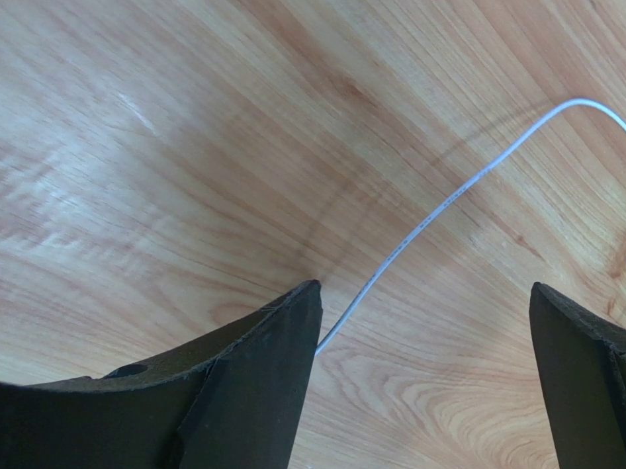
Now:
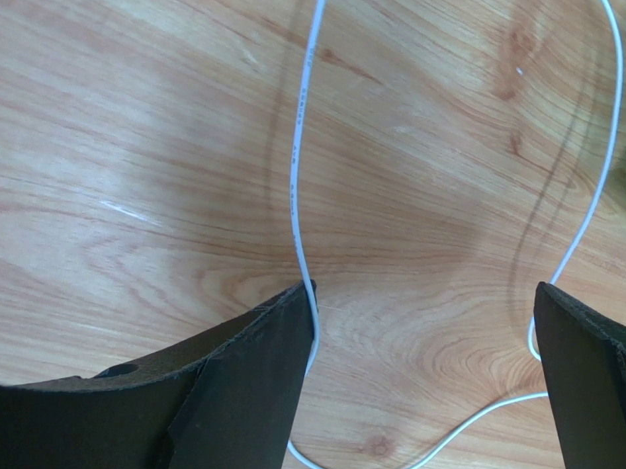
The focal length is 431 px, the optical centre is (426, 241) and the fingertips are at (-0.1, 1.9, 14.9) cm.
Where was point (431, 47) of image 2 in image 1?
[581, 240]
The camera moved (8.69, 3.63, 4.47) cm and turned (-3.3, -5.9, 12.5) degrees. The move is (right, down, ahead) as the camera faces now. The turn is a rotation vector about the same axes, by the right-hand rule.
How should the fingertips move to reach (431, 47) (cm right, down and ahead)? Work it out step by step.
In image 1: (581, 240)
Lens distortion: small
Without the rotation = (581, 240) rotated by (3.3, 5.9, -12.5) degrees = (627, 175)
Shift in x = 627 - 431 = 196 px
Pixels from centre = 627 - 426 = 201 px
Depth = (focal length * move right - pixels from centre * move ahead) / shift = (431 * 8.69 - 201 * 4.47) / 196 = (3745.39 - 898.47) / 196 = 2846.92 / 196 = 14.5 cm
Right of the camera = (x - centre x) * depth / focal length = (431 - 426) * 14.5 / 431 = 0.2 cm
Down from the camera = (y - centre y) * depth / focal length = (47 - 241) * 14.5 / 431 = -6.5 cm
From the fingertips = (right, down, depth) - fingertips = (0.2, -6.5, 14.5) - (-0.1, 1.9, 14.9) = (0.3, -8.4, -0.4) cm
Would the fingertips close on that exact spot? no
